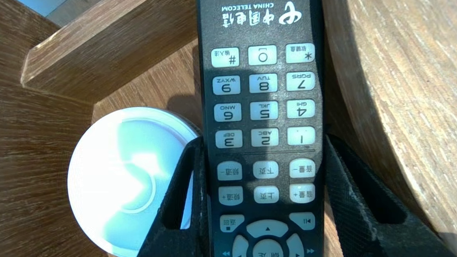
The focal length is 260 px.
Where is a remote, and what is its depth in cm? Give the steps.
Pixel: (260, 27)
Edge pixels: (203, 139), (322, 139)
Apparent size = 322 - 203 = 119 px
Actual size ≈ 4.5 cm
Distance from the camera = focal length * actual size / apparent size = 260 * 4.5 / 119 = 9.8 cm
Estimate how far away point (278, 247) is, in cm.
10.1
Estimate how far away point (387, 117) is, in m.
0.077
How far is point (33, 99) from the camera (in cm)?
14.6
